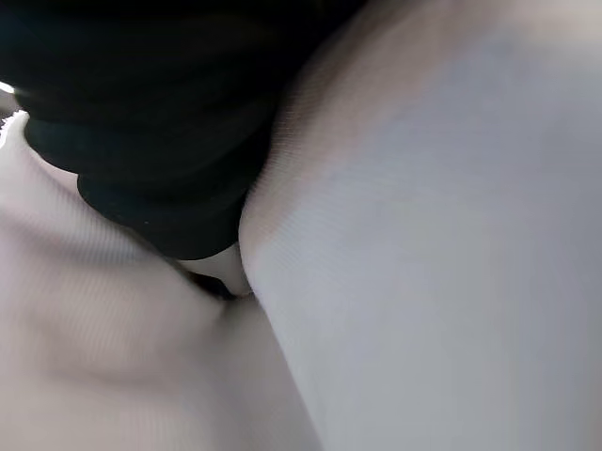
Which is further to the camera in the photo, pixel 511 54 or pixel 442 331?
pixel 442 331

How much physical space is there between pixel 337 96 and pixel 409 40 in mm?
21

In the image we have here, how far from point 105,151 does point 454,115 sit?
0.082 meters

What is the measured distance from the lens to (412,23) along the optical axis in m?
0.062

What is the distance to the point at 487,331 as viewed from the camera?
0.239 feet

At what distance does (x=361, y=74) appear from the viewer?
7.2cm

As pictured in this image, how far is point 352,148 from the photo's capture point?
90 millimetres

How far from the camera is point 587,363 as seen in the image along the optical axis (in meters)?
0.061

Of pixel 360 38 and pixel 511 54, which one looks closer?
pixel 511 54

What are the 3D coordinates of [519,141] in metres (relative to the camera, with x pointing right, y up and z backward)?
(0.049, 0.021, -0.063)

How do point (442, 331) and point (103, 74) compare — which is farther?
point (442, 331)

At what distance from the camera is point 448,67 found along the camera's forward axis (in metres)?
0.061

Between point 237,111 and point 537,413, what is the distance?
0.096 meters

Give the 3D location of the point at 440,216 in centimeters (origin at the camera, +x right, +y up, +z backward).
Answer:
(4.1, 0.6, -8.0)

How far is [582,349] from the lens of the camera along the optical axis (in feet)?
0.202

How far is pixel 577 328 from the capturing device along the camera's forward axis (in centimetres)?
6.2

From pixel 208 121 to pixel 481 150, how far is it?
65 millimetres

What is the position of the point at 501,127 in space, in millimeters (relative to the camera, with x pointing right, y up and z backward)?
(47, 25, -66)

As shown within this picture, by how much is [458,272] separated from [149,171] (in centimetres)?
8.3

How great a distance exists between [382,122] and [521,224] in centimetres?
4.1

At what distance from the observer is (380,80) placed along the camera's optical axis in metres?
0.068

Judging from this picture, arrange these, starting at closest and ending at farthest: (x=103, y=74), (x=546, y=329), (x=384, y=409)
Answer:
(x=103, y=74)
(x=546, y=329)
(x=384, y=409)

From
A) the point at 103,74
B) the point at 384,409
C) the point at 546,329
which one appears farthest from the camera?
the point at 384,409
